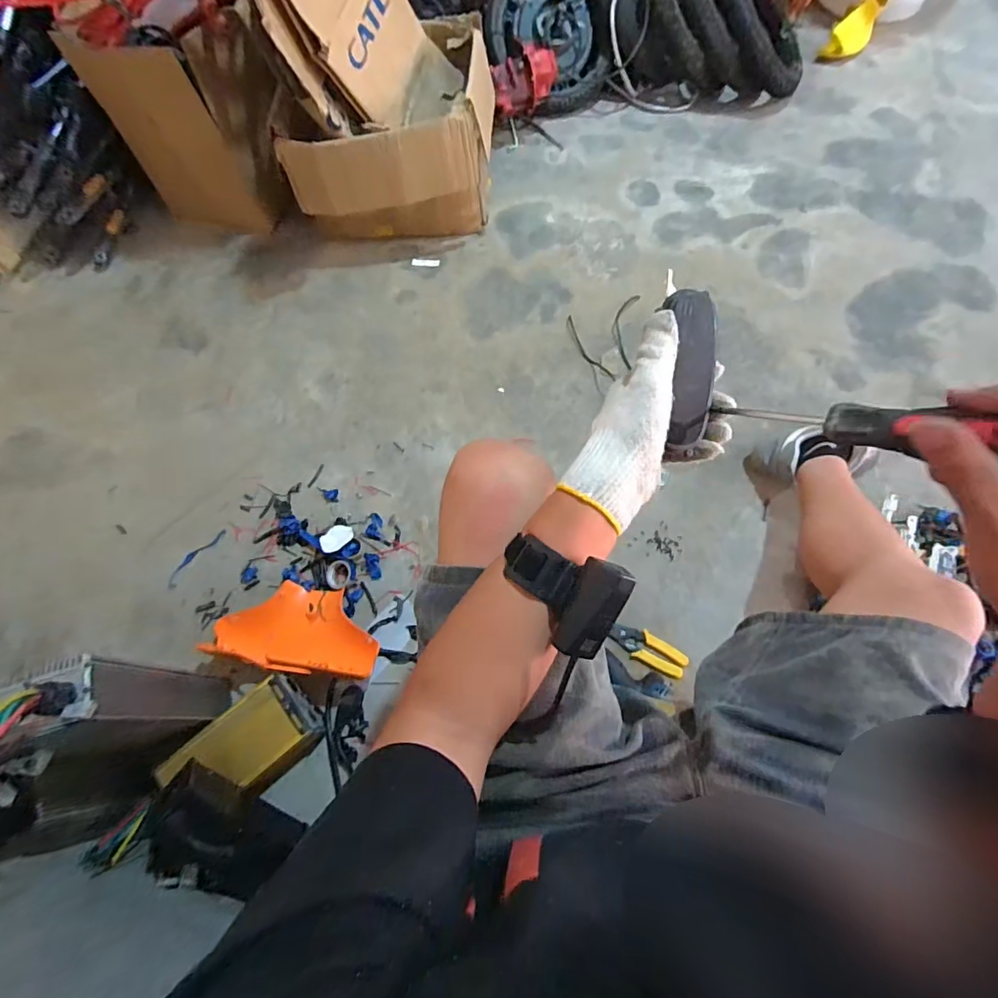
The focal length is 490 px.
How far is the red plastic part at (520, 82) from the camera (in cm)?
129.7
